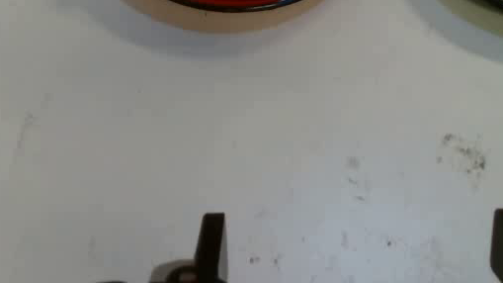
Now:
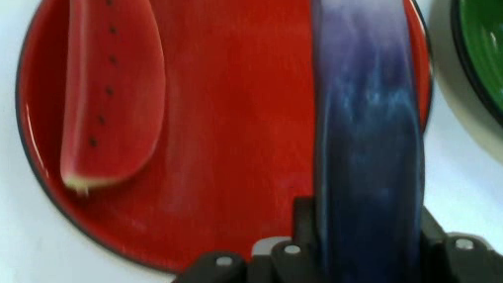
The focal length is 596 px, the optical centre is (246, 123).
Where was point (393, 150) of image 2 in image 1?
out of view
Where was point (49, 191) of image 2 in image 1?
out of view
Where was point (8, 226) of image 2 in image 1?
out of view
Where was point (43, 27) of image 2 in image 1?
out of view
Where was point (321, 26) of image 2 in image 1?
out of view
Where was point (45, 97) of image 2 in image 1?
out of view
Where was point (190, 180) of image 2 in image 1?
out of view
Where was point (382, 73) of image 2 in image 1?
out of view
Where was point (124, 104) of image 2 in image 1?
out of view
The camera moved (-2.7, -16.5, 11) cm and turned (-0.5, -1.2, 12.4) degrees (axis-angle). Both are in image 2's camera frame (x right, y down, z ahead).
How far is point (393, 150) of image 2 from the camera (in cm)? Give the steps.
Same point in image 1: out of view, so can't triangulate
Depth ≈ 14.9 cm
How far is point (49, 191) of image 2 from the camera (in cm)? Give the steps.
Same point in image 1: out of view, so can't triangulate
Depth ≈ 34.0 cm
